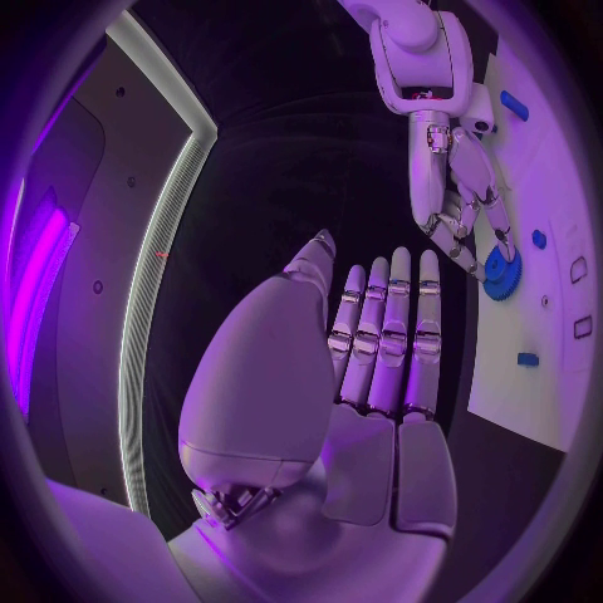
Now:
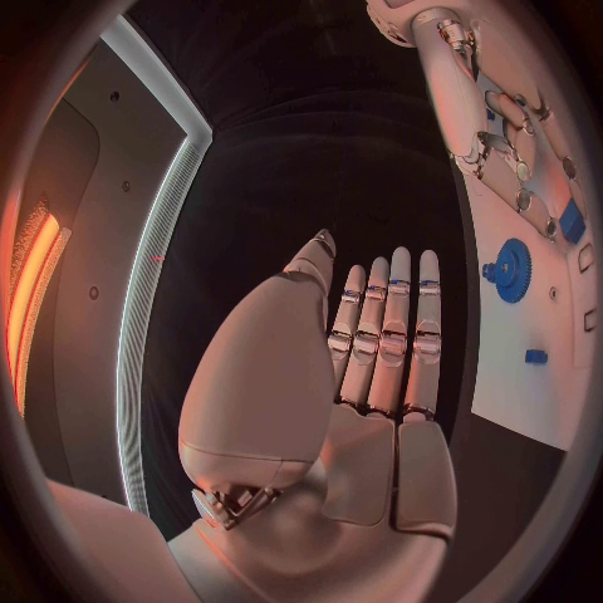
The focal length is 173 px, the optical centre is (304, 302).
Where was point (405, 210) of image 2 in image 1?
[406, 212]
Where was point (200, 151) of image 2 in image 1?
[205, 148]
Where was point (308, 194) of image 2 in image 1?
[311, 194]
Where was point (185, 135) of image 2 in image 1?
[190, 131]
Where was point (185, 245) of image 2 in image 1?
[189, 242]
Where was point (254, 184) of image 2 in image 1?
[258, 183]
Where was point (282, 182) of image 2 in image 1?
[286, 182]
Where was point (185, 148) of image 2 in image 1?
[190, 145]
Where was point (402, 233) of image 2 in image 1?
[402, 233]
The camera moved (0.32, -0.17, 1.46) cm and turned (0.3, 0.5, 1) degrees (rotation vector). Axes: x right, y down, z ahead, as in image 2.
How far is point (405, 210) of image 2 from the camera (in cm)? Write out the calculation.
Match in image 1: (406, 212)
Lens distortion: too large to triangulate
Depth: about 58.1 cm
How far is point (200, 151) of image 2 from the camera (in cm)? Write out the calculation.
Match in image 1: (205, 148)
Lens distortion: too large to triangulate
Depth: about 115.5 cm
